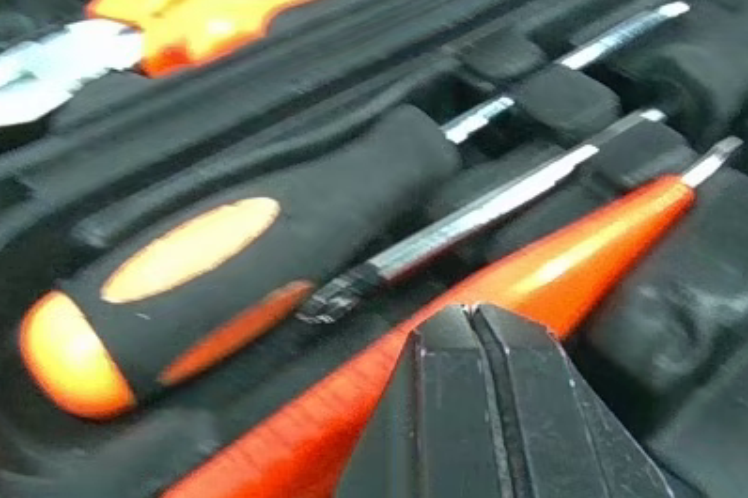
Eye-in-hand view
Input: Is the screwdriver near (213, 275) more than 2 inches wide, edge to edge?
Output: No
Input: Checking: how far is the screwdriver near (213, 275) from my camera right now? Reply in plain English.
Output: The distance between the camera and the screwdriver near (213, 275) comes out to 4 inches.
